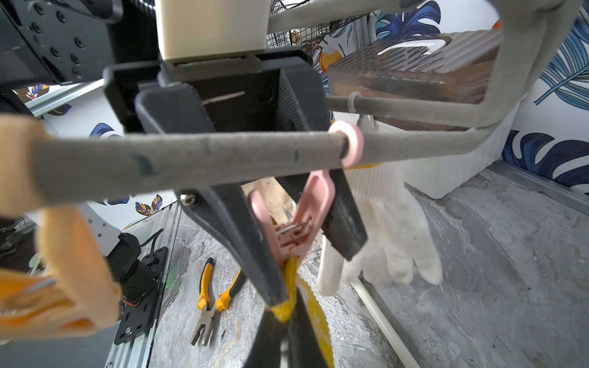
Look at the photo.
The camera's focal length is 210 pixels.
Seen from the camera, pixel (174, 233) lies at a depth of sixty centimetres.
The distance between the lens and pixel (349, 31) is sixty-three centimetres.
distance from pixel (187, 253) to pixel (438, 212) is roughly fifty-six centimetres
Between pixel (373, 288) and pixel (318, 37), the greater distance from the camera belongs to pixel (318, 37).
